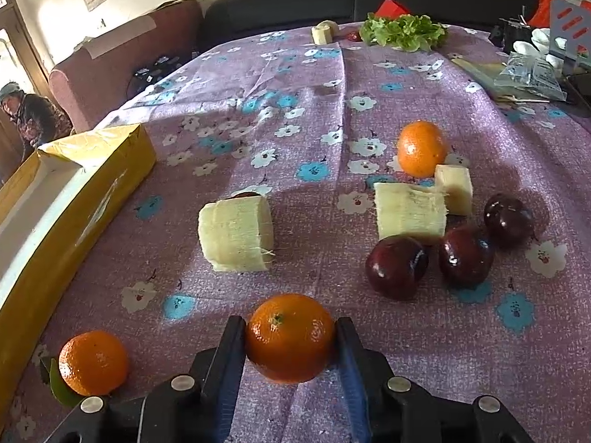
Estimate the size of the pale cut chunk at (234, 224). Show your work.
Actual size ≈ 3.7 cm
Edge pixels: (231, 197), (240, 272)
Size in pixels = √((240 - 231)² + (272 - 197)²) = 76 px
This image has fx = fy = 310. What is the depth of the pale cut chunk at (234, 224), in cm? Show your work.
Distance from the camera = focal length × actual size / size in pixels = 310 × 3.7 / 76 = 15.1 cm
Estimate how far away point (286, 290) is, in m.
0.148
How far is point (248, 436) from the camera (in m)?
0.107
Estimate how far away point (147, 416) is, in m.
0.062
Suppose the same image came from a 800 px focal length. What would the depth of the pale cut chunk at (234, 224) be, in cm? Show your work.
Distance from the camera = focal length × actual size / size in pixels = 800 × 3.7 / 76 = 38.9 cm
